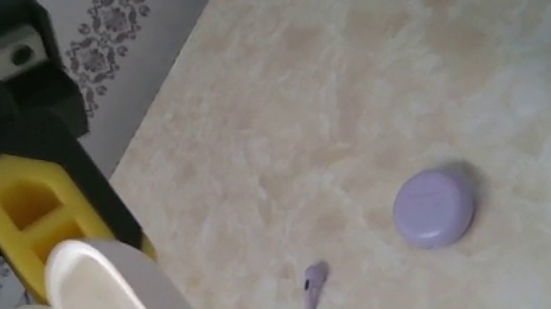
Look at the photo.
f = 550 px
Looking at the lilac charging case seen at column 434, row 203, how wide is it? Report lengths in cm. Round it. The breadth of the lilac charging case seen at column 434, row 203 is about 5cm.
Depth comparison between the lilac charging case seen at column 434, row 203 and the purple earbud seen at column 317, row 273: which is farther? Given the lilac charging case seen at column 434, row 203 and the purple earbud seen at column 317, row 273, the farther one from the lens is the purple earbud.
